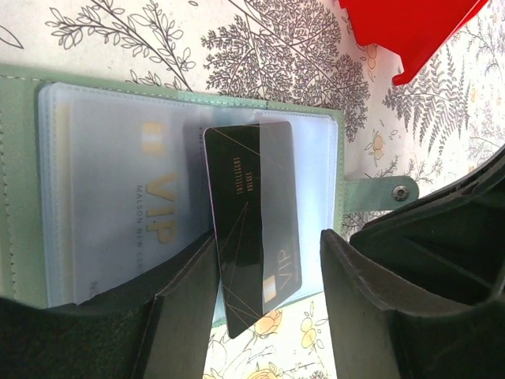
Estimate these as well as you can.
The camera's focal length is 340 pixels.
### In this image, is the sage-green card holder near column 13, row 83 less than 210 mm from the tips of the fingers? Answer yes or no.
Yes.

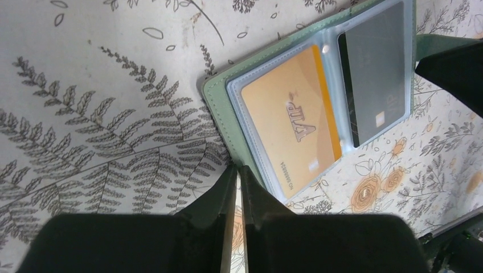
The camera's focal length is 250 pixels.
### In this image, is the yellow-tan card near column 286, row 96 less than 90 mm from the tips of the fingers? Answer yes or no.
Yes.

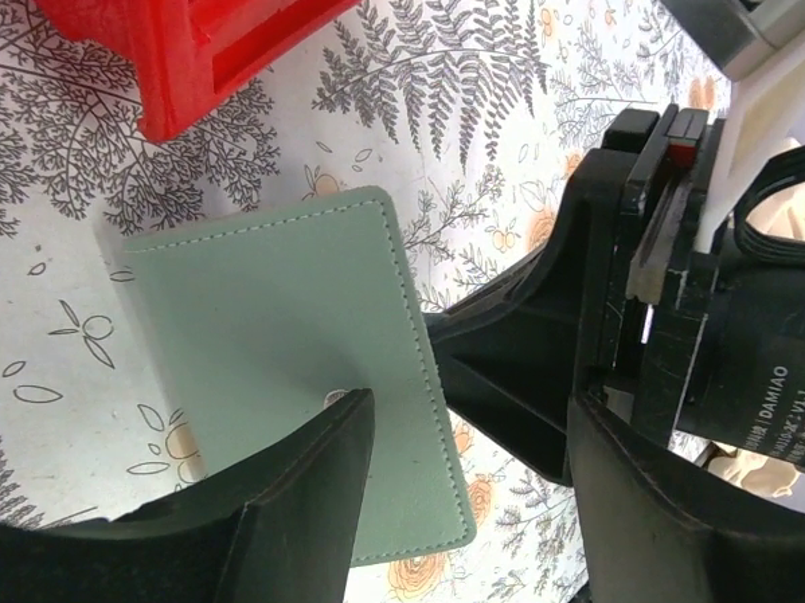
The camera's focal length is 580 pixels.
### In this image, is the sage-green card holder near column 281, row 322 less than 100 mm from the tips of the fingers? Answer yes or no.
Yes.

